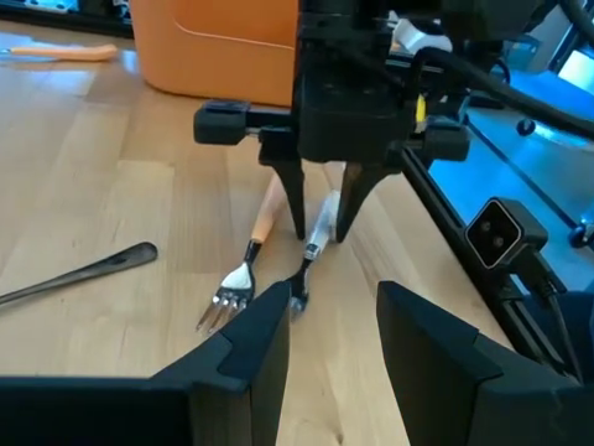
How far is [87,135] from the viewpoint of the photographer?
36.0 centimetres

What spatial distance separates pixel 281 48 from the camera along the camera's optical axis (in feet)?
1.385

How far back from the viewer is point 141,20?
39.7 cm

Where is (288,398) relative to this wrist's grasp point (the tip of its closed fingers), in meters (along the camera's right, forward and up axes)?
(-0.014, 0.105, -0.074)

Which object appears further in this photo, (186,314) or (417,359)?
(186,314)

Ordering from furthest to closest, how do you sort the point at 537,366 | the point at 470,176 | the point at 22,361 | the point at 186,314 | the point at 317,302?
the point at 470,176
the point at 317,302
the point at 186,314
the point at 22,361
the point at 537,366

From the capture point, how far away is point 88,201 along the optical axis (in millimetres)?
297

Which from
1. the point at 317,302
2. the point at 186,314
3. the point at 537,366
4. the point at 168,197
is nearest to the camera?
the point at 537,366

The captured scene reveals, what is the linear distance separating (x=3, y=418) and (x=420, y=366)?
0.067 meters

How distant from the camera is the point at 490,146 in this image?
266.2 centimetres

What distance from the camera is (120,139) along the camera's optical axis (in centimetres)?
36.6

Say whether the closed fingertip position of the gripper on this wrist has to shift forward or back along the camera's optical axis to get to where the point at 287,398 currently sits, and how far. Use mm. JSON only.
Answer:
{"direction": "forward", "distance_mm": 105}

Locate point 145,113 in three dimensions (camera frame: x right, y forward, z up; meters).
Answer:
(-0.155, 0.410, 0.112)

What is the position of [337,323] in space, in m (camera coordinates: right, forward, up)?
(0.026, 0.259, -0.065)

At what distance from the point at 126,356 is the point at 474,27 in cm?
23.9

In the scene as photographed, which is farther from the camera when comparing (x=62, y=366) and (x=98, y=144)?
(x=98, y=144)

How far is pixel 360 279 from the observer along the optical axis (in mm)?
295

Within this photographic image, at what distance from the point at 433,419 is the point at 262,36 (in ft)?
1.881

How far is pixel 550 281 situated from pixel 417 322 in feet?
0.817

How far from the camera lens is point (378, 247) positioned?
32.7cm

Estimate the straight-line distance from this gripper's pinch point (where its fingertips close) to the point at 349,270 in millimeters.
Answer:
193

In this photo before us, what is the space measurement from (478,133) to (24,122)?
2.894 metres

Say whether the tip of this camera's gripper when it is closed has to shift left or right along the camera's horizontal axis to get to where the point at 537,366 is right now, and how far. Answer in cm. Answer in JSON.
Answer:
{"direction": "right", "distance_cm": 2.8}

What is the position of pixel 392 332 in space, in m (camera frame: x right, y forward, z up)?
(0.022, 0.092, -0.025)

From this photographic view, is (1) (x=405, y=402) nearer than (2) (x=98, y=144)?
Yes

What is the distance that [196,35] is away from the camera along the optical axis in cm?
39.9

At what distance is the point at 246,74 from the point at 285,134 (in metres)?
0.212
